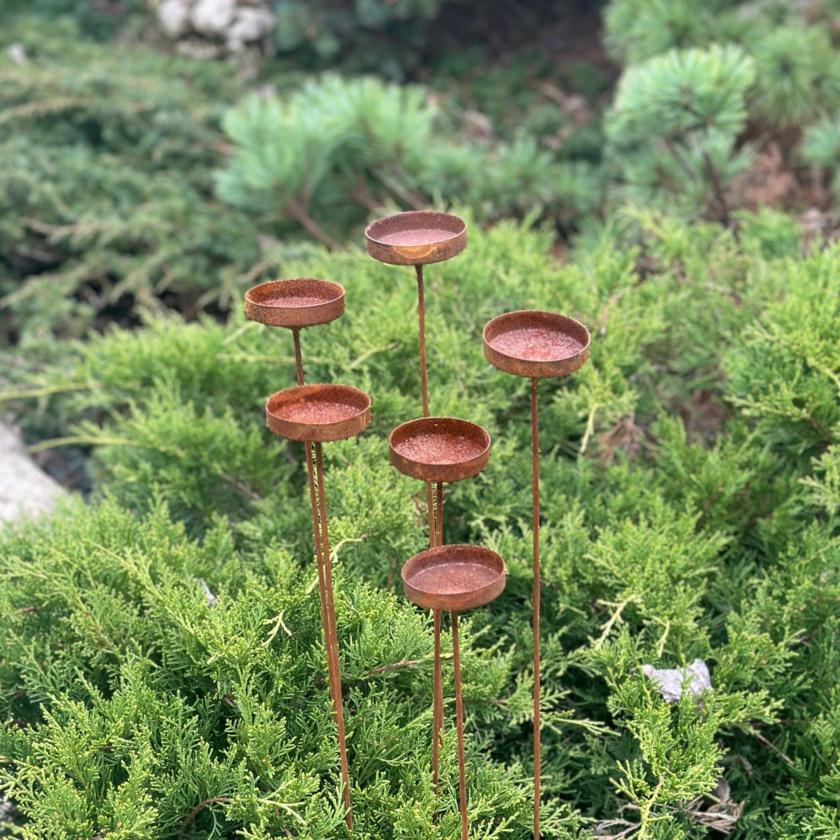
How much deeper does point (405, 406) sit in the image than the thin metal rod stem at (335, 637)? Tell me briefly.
Estimated 9.1 in.
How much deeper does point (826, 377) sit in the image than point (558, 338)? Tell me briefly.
Estimated 7.8 in.
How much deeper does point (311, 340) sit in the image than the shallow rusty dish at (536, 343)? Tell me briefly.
Estimated 12.1 in.
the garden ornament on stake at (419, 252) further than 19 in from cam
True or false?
true
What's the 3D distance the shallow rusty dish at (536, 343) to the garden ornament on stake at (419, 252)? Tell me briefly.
Just about 2.9 in.
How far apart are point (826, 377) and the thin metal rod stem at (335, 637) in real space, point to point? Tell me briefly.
roughly 14.8 in
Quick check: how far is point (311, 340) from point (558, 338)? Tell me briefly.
Around 13.3 in, point to point.
